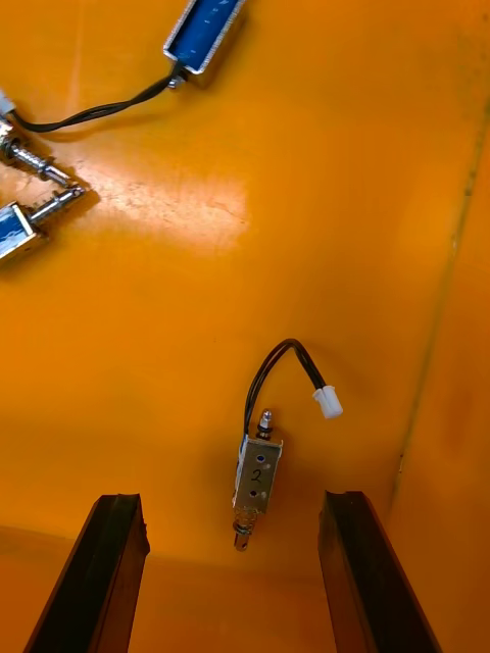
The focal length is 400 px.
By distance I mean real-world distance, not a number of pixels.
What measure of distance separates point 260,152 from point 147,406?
0.360 feet

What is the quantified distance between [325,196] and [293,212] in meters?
0.01

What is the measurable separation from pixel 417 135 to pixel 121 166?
110mm

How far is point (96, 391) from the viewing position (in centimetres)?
16.6

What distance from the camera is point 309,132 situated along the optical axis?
14.7 centimetres

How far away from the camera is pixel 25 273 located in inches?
6.30

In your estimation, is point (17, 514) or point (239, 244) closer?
point (239, 244)

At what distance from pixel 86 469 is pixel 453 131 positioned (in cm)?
19.8

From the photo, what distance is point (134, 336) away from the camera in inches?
6.36

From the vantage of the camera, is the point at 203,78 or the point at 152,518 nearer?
the point at 203,78

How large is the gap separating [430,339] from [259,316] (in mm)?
67

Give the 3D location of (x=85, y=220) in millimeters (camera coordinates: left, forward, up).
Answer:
(58, 156, 37)

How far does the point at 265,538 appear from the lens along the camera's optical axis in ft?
0.56

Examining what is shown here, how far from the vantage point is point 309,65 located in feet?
0.47

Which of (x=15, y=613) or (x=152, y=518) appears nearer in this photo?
(x=15, y=613)

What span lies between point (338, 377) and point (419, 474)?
47 mm

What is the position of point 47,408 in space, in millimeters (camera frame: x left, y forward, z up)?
(79, 168, -39)

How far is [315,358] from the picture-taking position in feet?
0.52

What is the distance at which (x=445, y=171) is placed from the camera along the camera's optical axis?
0.480ft

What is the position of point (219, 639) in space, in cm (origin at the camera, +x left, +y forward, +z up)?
(0.6, 14.6, -11.9)

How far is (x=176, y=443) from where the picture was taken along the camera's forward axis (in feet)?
0.55
